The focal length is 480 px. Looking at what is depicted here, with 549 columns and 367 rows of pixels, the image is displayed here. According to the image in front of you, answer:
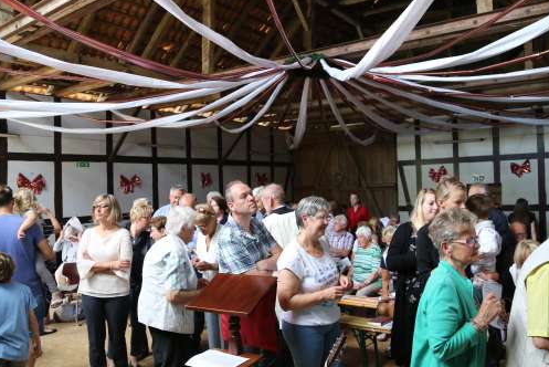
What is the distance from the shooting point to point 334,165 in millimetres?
12869

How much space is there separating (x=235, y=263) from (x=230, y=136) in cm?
883

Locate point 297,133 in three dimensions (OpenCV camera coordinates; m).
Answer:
(0.33, -0.70, 6.78)

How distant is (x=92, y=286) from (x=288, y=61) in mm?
2431

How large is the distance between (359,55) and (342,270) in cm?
251

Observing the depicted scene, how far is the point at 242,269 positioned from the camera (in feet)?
10.4

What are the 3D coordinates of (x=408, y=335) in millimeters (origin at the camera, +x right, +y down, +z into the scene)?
(839, 953, 2972)

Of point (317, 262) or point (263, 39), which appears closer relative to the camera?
point (317, 262)

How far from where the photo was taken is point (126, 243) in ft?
11.8

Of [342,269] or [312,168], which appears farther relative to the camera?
[312,168]

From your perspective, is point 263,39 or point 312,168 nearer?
point 263,39

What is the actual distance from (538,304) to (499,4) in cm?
918

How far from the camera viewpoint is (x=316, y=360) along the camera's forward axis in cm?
252

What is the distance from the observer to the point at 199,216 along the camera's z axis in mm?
3706

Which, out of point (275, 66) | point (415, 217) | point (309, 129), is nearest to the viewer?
point (415, 217)

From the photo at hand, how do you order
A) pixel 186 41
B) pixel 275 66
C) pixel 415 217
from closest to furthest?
pixel 415 217 → pixel 275 66 → pixel 186 41

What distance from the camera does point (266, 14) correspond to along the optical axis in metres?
9.97

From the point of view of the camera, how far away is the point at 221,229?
3532 millimetres

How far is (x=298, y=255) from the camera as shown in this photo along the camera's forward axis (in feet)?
8.31

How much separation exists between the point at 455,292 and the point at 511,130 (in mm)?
8822

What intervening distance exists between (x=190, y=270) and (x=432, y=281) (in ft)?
5.41

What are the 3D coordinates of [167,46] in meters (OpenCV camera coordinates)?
(-1.99, -2.54, 9.14)

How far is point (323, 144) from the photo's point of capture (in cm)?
1299
